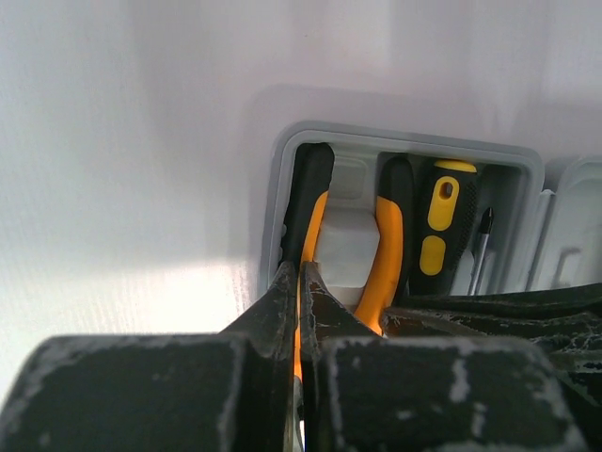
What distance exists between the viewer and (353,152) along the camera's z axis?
0.147m

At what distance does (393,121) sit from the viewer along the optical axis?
5.86 inches

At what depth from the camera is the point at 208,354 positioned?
0.033 metres

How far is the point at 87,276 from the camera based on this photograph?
0.492ft

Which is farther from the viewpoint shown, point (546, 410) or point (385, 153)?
point (385, 153)

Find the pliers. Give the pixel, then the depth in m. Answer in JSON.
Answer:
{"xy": [386, 254], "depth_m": 0.150}

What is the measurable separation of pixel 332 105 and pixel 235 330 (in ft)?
0.321

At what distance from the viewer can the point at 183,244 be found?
0.152 metres

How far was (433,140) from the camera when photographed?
0.492 feet

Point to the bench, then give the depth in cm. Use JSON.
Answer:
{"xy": [113, 188], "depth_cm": 14.1}

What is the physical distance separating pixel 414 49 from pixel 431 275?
0.091 metres

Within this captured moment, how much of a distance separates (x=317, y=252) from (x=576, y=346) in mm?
86

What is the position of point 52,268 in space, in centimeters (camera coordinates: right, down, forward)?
(-10.2, 1.7, 14.7)

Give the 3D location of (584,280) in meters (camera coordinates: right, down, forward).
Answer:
(0.139, 0.027, 0.179)

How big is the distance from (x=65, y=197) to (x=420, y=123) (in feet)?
0.473

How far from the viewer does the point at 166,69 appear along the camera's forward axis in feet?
0.432

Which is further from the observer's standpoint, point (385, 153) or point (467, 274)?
point (467, 274)

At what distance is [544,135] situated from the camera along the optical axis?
6.27 inches

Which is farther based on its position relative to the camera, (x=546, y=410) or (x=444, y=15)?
(x=444, y=15)

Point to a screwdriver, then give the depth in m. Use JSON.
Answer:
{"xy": [440, 231], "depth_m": 0.152}

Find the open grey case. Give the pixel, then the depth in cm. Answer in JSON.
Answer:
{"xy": [404, 137], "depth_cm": 14.9}
